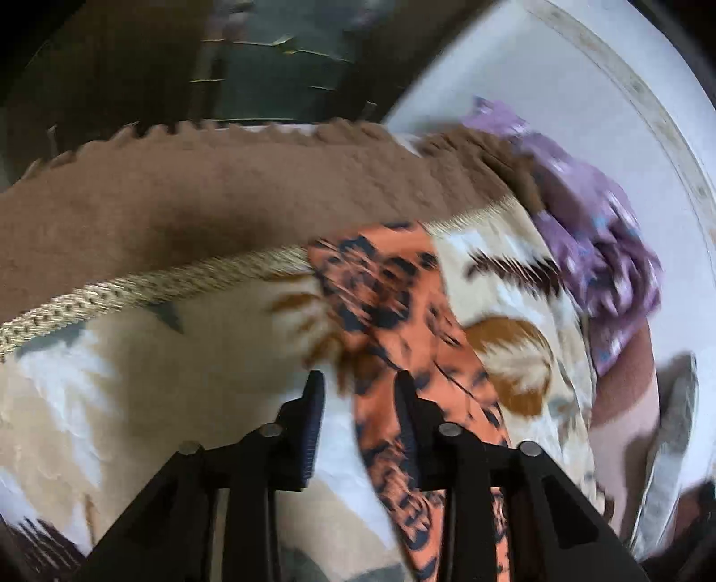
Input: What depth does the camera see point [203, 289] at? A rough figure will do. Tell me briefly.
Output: About 12 centimetres from the camera.
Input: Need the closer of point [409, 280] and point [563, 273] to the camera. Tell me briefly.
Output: Point [409, 280], it seems.
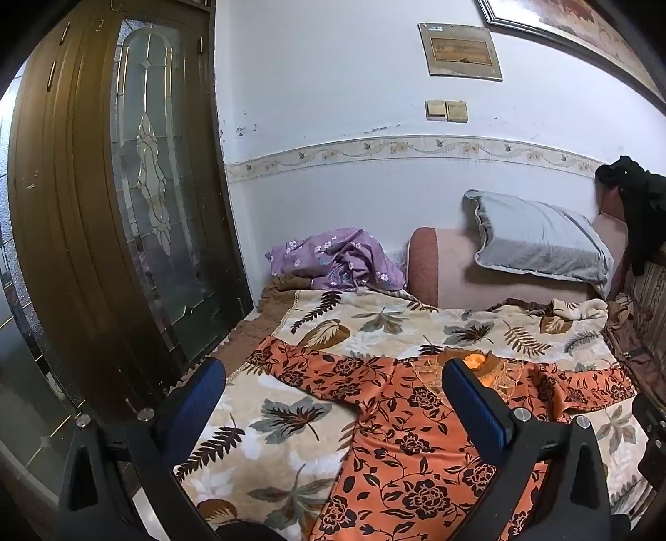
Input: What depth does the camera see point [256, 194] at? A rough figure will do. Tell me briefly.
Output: About 119 centimetres from the camera.
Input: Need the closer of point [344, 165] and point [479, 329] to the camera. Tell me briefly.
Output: Point [479, 329], it seems.
